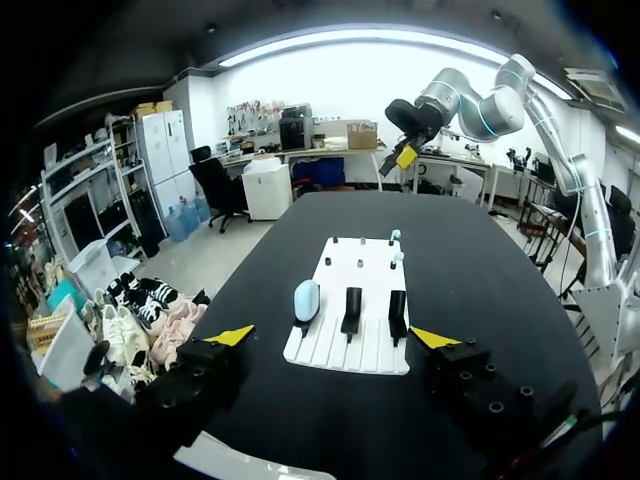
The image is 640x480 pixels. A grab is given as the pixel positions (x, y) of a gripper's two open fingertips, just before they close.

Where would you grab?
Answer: [[336, 318], [367, 321]]

